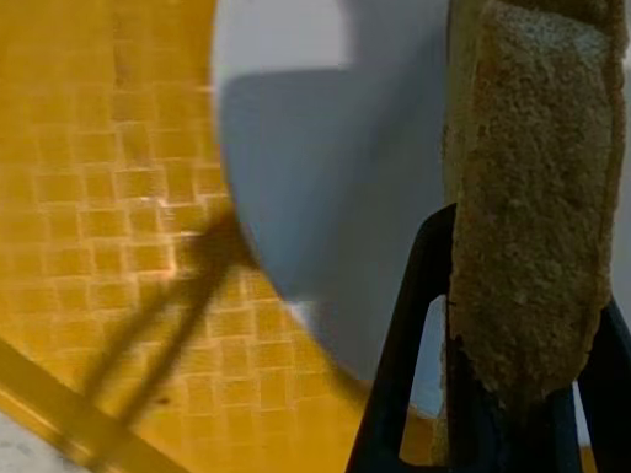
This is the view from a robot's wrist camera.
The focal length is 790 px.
depth reading for the point at (161, 19): 0.217 m
sensor-to-point at (7, 141) distance: 0.222 m
the point at (92, 39) distance to camera: 0.218 m
